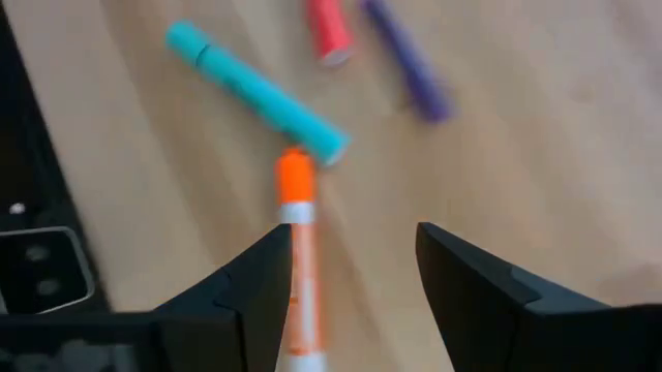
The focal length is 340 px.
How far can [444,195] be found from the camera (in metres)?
0.178

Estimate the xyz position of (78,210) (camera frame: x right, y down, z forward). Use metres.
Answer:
(-0.152, 0.017, 0.203)

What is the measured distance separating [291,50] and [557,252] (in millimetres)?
178

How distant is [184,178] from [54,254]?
0.075 meters

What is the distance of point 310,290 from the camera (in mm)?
171

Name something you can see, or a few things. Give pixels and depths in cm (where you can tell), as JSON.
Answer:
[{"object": "orange marker", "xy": [298, 258]}, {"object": "red marker", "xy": [329, 29], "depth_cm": 17.7}, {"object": "teal marker", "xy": [253, 91], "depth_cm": 18.5}, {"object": "purple marker", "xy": [405, 60], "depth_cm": 18.1}]

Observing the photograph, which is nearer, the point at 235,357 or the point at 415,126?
the point at 235,357

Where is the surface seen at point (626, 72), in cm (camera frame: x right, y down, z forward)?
(15.2, -5.6, 17.1)

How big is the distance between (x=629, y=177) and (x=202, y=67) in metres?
0.235

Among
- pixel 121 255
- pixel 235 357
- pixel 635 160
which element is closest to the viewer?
pixel 235 357

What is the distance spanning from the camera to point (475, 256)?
0.081 metres

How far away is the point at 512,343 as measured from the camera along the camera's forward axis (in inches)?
2.44

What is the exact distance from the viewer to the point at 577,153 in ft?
0.561

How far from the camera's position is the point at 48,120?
8.27 inches

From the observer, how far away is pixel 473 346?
0.075m

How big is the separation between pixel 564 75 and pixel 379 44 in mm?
98

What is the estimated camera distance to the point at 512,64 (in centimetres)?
17.8

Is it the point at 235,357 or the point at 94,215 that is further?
the point at 94,215
